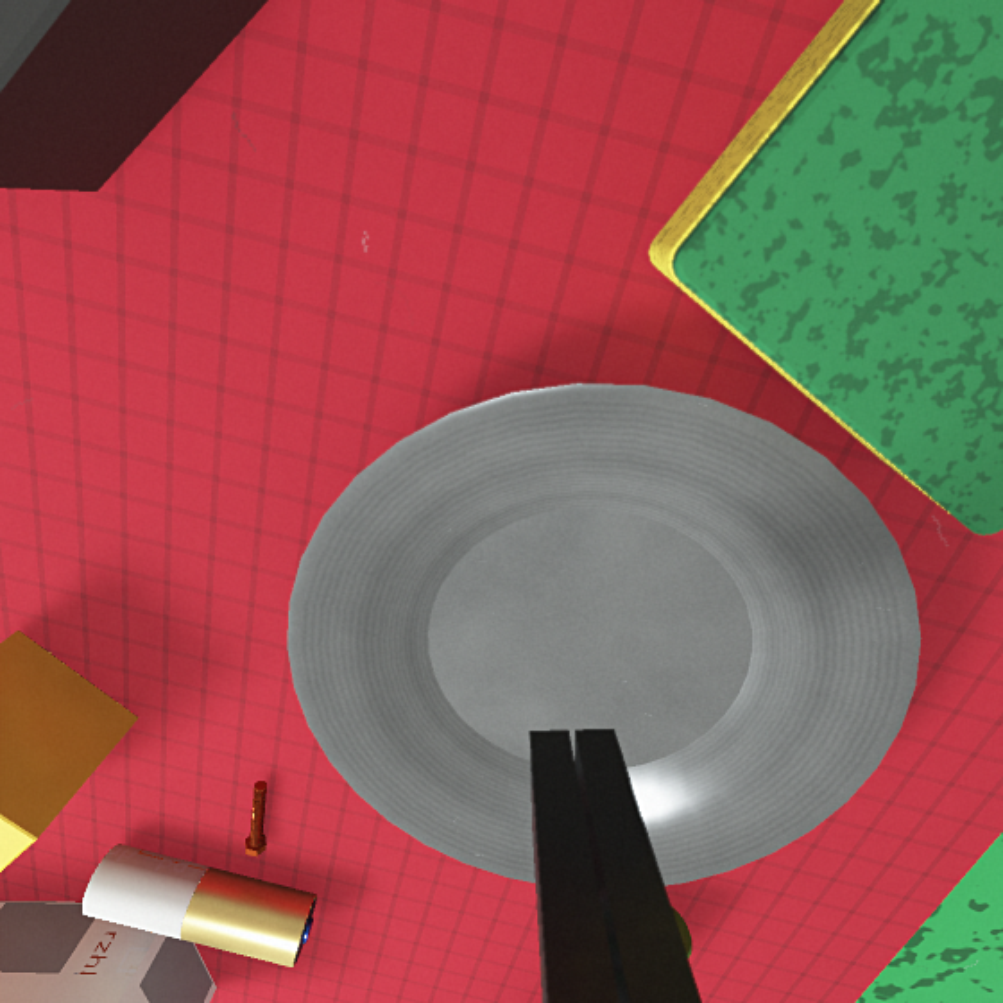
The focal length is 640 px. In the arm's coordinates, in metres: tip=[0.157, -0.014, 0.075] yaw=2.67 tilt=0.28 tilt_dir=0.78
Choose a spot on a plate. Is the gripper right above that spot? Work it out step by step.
Plate: pixel (604, 618)
Where the gripper would land: (570, 631)
Gap right in the picture ≈ 0.009 m
Gap up in the picture ≈ 0.004 m
Picture right, in the arm's axes = (cos(yaw), sin(yaw)) = (cos(2.67), sin(2.67)) = (-0.891, 0.454)
Picture up, in the arm's axes = (-sin(yaw), cos(yaw)) = (-0.454, -0.891)
Move = gap right · picture right + gap up · picture up = 0.009 · (-0.891, 0.454) + 0.004 · (-0.454, -0.891) = (-0.010, 0.001) m
New position = tip + move = (0.157, -0.014) + (-0.010, 0.001) = (0.147, -0.013) m
Distance to move = √((-0.010)² + 0.001²) = 0.010 m
Lined up (within 0.02 m)? 0.010 < 0.02, so yes
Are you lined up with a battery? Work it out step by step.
Battery: pixel (201, 905)
Where the gripper would land: (570, 631)
Gap right in the picture ≈ -0.116 m
Gap up in the picture ≈ -0.102 m
Picture right, in the arm's axes = (cos(yaw), sin(yaw)) = (cos(2.67), sin(2.67)) = (-0.891, 0.454)
Picture up, in the arm's axes = (-sin(yaw), cos(yaw)) = (-0.454, -0.891)
Move = gap right · picture right + gap up · picture up = -0.116 · (-0.891, 0.454) + (-0.102) · (-0.454, -0.891) = (0.150, 0.038) m
New position = tip + move = (0.157, -0.014) + (0.150, 0.038) = (0.307, 0.024) m
Distance to move = √(0.150² + 0.038²) = 0.155 m
Lined up (within 0.02 m)? 0.155 ≥ 0.02, so no
